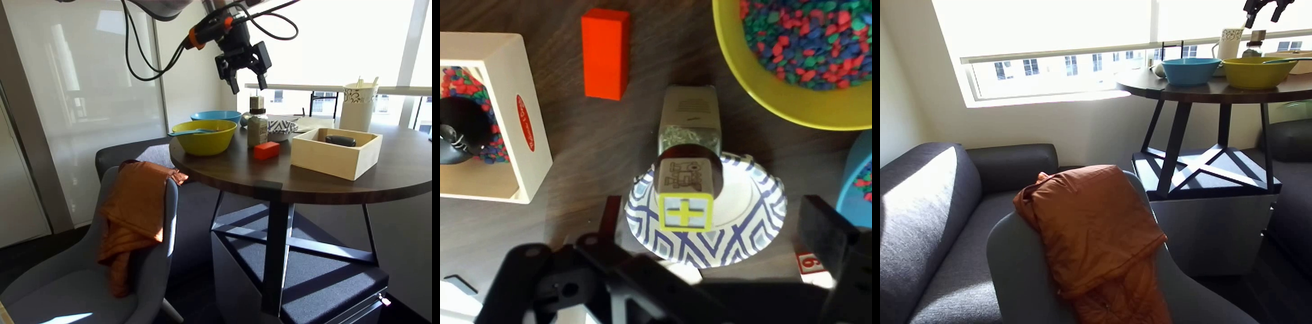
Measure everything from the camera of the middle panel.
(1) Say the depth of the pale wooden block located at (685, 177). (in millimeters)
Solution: 175 millimeters
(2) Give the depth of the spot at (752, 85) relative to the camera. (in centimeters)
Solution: 20.7 centimeters
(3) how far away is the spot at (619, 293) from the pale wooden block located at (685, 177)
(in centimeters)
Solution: 9.1 centimeters
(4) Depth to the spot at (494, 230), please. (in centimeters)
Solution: 42.2 centimeters
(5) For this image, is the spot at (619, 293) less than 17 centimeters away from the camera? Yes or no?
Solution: yes
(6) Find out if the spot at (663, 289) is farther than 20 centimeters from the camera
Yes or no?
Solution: no
